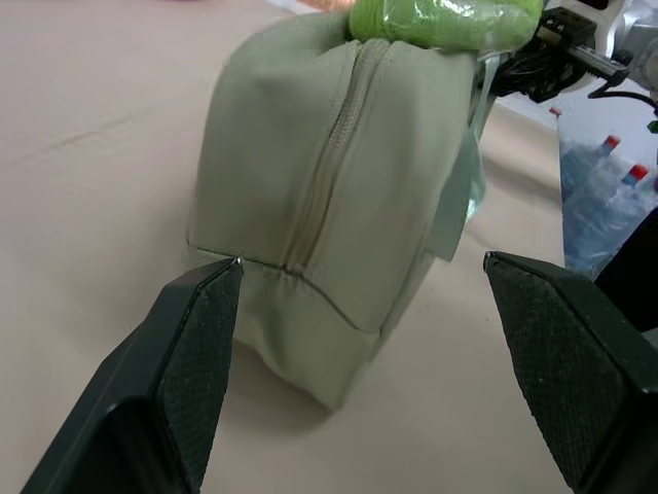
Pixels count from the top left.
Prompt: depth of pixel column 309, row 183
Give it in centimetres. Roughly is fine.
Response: 14 centimetres

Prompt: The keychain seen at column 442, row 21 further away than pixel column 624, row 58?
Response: nope

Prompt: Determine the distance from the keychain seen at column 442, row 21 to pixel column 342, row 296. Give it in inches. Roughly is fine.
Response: 4 inches

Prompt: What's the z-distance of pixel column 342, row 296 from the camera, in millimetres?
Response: 146 millimetres

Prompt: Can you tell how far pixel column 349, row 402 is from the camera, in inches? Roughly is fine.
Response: 8 inches

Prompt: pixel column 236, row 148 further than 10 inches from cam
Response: nope

